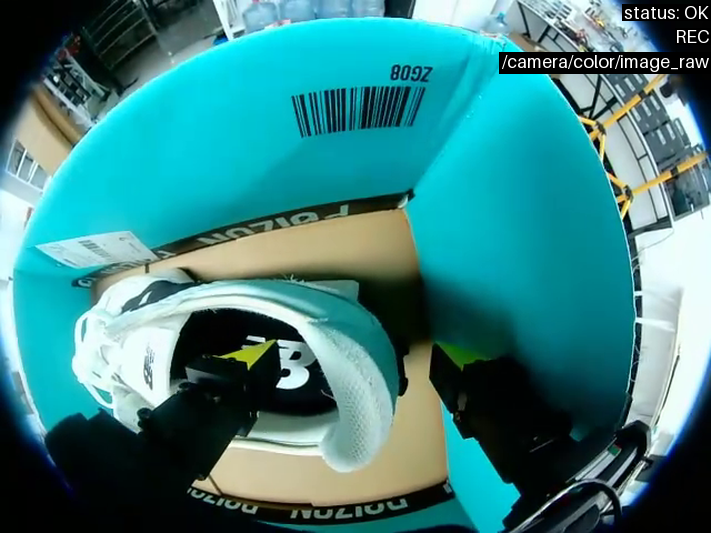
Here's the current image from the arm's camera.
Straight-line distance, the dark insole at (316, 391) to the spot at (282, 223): 4.4 inches.
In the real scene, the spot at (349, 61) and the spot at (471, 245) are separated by 3.4 inches, point to point.
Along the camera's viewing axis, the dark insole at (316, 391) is 4.6 inches out.
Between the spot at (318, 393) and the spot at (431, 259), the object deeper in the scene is the spot at (431, 259).
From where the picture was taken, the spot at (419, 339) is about 6.5 inches away.
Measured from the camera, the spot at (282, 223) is 6.3 inches away.
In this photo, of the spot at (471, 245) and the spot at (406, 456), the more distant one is the spot at (406, 456).
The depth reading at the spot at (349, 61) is 1.8 inches.
